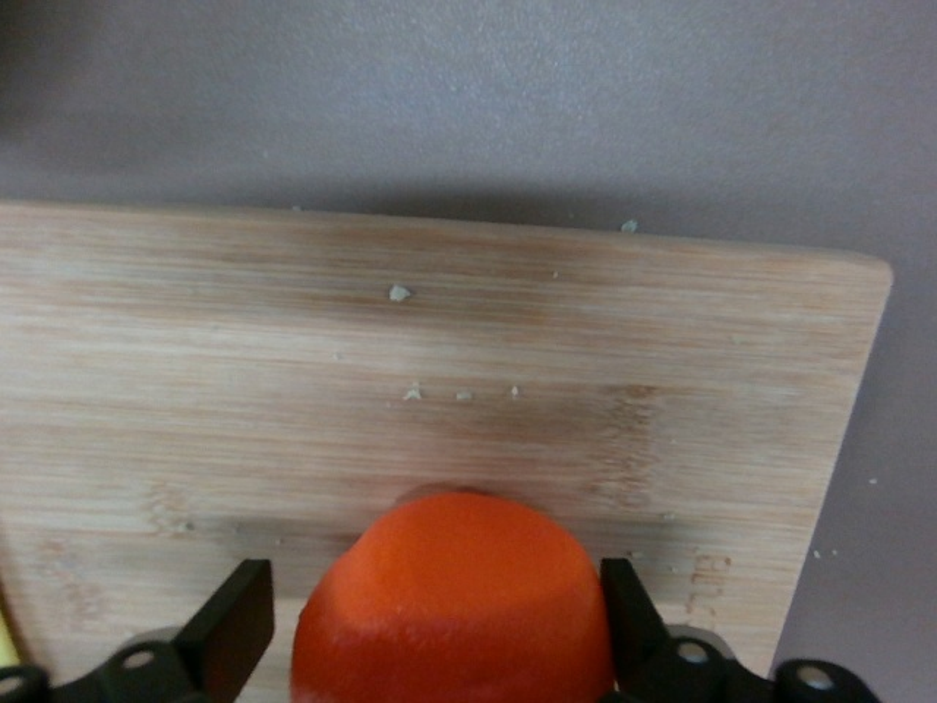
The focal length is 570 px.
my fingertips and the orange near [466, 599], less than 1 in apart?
no

